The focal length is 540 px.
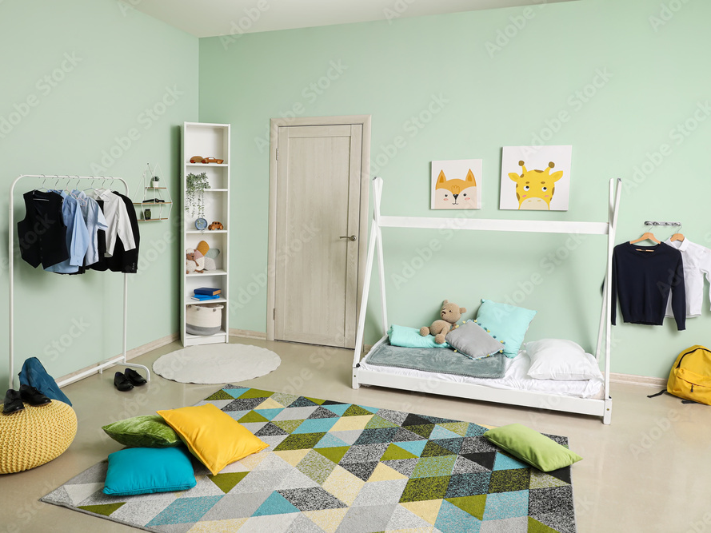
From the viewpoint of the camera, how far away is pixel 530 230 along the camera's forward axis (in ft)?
11.5

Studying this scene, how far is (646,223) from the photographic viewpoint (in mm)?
3941

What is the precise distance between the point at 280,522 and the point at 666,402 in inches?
113

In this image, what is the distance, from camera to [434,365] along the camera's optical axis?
148 inches

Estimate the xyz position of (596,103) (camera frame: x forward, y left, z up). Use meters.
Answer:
(3.99, -1.76, 1.19)

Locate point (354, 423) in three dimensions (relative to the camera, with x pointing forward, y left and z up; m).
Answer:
(3.23, 0.01, -0.94)

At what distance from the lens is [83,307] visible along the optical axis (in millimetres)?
3876

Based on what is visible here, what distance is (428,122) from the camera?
14.4 ft

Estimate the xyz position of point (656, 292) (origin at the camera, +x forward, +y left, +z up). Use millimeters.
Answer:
(3927, -2156, -189)

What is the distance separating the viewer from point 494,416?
3.43 meters

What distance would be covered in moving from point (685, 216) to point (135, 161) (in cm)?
415

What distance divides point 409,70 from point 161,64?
2.06 m

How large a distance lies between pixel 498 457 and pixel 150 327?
3.10m

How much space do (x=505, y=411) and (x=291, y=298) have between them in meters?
2.21

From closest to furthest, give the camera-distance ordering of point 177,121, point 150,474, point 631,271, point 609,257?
point 150,474, point 609,257, point 631,271, point 177,121

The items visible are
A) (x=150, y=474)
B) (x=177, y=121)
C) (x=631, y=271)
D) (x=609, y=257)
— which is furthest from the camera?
(x=177, y=121)

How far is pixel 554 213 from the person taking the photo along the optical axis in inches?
163

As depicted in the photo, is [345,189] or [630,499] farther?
[345,189]

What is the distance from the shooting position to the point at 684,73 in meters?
3.79

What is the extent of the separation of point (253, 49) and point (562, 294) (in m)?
3.35

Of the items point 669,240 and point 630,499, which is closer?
point 630,499

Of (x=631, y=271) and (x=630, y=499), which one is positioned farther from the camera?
(x=631, y=271)

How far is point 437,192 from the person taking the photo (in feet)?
14.4
